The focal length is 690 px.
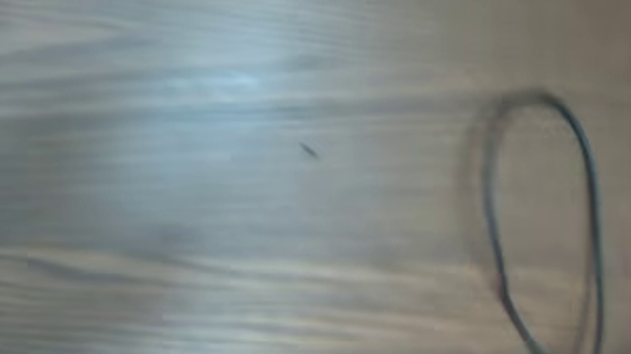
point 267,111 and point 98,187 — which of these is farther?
point 267,111

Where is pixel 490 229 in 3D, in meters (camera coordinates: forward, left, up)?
(0.444, -0.112, -0.034)

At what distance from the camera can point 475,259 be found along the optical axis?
442 mm

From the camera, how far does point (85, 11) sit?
0.371 meters

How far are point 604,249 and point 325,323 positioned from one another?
0.202m

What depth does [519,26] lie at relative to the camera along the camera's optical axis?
0.447 meters

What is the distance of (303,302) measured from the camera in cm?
41.0

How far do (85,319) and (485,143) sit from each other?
264 millimetres

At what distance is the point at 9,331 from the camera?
0.363 meters

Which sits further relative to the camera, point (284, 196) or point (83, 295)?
point (284, 196)

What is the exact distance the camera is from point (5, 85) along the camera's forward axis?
14.17 inches

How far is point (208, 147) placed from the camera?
0.391 m

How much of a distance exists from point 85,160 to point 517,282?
0.280 m

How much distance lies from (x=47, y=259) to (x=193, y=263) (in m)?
0.079

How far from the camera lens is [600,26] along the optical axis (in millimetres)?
464

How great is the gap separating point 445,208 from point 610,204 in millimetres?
124

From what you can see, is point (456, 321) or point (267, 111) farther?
point (456, 321)

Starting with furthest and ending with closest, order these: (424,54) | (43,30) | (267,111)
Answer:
(424,54), (267,111), (43,30)

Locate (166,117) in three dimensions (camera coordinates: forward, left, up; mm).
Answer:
(384, 84, 33)

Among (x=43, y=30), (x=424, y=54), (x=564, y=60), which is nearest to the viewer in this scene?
(x=43, y=30)

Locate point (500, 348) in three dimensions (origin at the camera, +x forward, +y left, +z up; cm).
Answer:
(44.9, -12.0, -11.2)

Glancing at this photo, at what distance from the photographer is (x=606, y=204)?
46.9 cm

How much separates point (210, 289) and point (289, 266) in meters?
0.048
